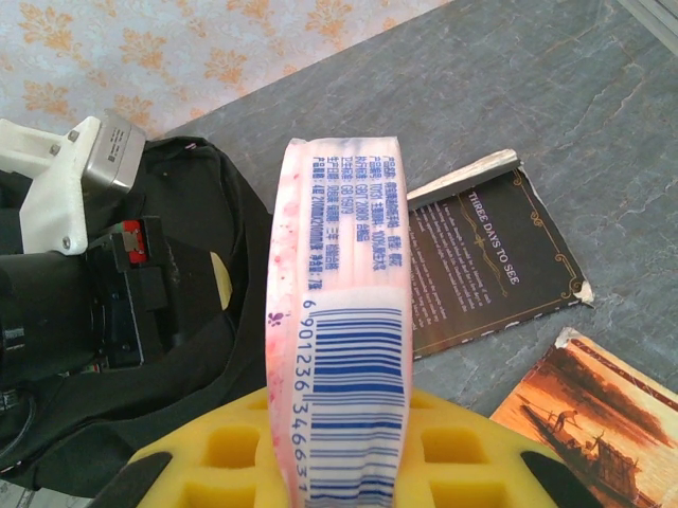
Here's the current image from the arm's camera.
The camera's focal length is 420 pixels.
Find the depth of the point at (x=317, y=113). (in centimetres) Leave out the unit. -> 48.8
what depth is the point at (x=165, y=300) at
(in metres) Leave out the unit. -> 0.189
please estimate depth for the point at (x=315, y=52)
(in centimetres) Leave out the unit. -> 53.2
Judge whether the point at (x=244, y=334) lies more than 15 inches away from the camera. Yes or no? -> No.
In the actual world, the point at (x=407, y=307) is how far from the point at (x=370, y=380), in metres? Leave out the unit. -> 0.014
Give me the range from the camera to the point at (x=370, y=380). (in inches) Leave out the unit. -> 2.6
